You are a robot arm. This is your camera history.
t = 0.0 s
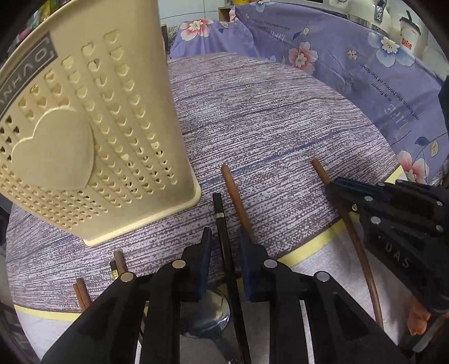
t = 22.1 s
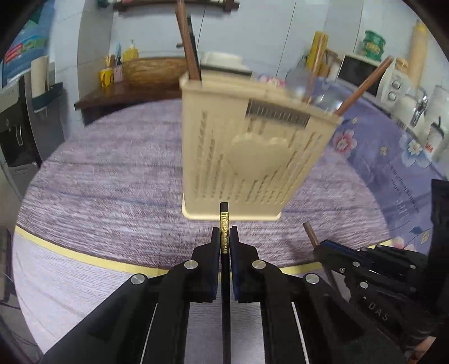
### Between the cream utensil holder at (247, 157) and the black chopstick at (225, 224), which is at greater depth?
the cream utensil holder

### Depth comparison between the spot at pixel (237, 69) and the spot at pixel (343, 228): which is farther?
the spot at pixel (237, 69)

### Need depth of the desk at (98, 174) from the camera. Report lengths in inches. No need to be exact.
9 inches

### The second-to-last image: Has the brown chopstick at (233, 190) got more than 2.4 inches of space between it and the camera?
yes

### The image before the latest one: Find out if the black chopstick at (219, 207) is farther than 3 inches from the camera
yes

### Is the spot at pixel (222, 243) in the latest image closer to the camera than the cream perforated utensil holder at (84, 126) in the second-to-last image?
no

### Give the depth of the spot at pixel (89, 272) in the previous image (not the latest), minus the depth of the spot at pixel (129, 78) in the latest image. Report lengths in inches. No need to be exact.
-18 inches

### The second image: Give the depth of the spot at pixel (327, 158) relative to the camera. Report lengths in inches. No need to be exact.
15 inches

